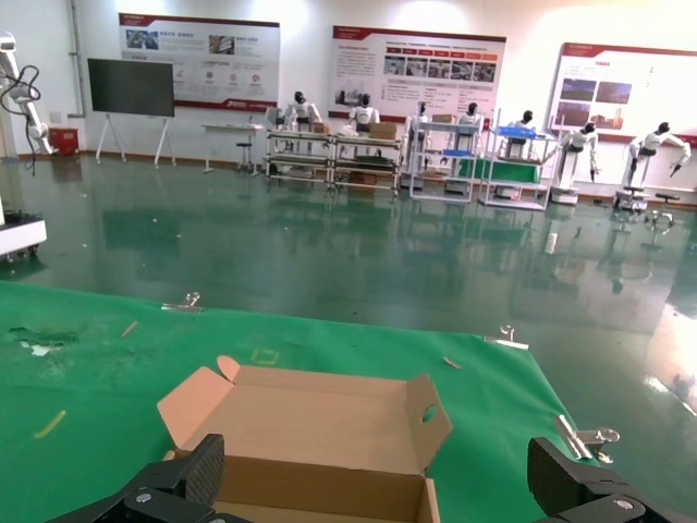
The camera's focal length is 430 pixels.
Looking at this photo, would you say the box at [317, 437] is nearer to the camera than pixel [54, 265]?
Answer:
Yes.
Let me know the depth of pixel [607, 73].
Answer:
18.4 ft.
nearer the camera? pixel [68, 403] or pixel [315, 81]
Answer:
Pixel [68, 403].
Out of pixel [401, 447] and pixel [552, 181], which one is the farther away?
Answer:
Pixel [552, 181].
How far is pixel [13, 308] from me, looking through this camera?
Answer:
2.4 ft.
